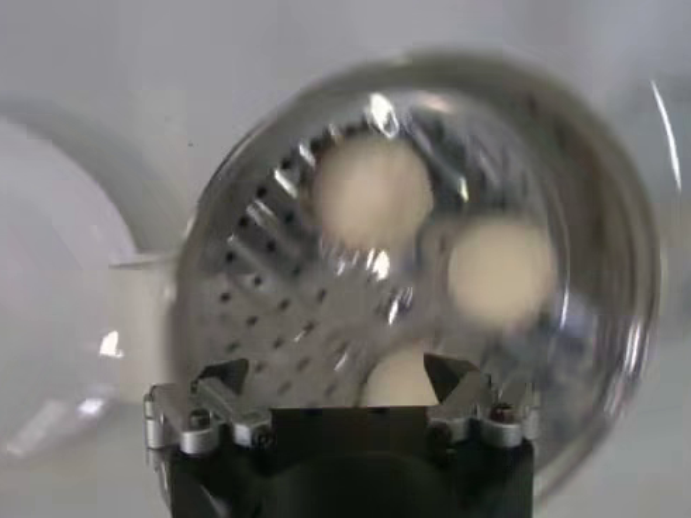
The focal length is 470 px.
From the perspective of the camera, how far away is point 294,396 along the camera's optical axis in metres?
0.333

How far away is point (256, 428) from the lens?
150 mm

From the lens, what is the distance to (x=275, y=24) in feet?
1.359

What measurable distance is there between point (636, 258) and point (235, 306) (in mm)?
258

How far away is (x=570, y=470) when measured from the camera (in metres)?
0.305

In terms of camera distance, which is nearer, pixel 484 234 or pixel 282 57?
pixel 484 234

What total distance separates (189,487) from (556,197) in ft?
0.920

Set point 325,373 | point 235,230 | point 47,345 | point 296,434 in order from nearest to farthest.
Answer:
1. point 296,434
2. point 235,230
3. point 325,373
4. point 47,345

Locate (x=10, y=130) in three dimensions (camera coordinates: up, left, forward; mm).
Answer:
(105, 273, 364)

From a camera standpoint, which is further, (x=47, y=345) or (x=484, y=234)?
(x=47, y=345)

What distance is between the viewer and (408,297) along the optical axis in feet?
1.101

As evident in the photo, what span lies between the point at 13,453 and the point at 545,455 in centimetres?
47.3

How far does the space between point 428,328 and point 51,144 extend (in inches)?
13.32

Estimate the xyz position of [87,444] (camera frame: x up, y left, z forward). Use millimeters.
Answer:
(-190, 265, 459)

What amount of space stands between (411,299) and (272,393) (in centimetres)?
12.0

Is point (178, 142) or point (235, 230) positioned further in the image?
point (178, 142)

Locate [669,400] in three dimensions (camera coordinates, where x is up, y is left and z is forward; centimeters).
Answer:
(-18.4, -42.1, 61.4)

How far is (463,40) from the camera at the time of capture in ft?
1.499

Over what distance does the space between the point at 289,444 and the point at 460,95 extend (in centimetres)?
23.4

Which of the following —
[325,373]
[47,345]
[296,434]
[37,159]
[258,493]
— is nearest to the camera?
[258,493]

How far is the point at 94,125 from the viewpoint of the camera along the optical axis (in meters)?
0.399

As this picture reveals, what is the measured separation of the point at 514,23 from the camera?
0.464 meters

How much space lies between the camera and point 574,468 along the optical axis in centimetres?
30.5
